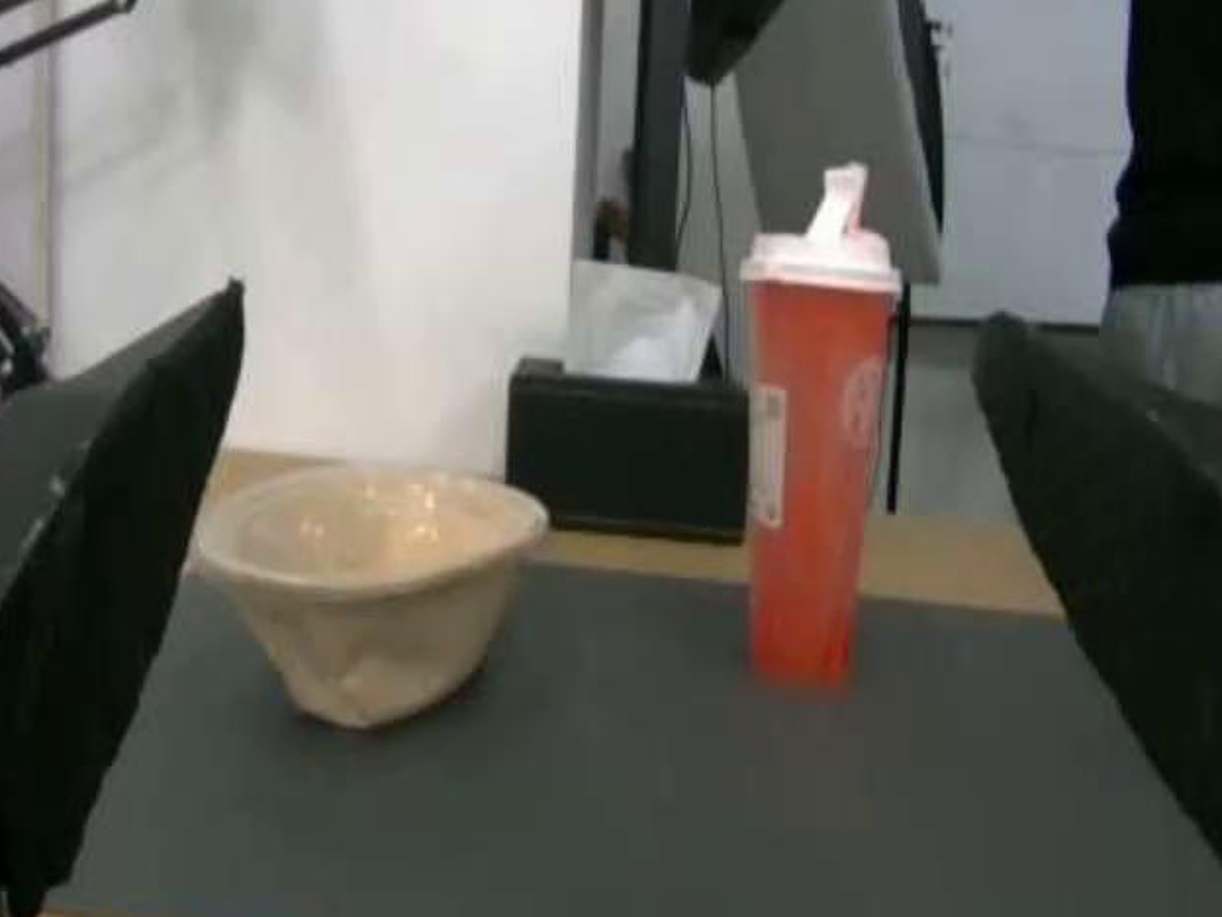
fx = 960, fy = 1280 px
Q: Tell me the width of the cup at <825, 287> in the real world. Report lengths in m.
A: 0.067 meters.
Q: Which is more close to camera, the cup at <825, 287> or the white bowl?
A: The white bowl.
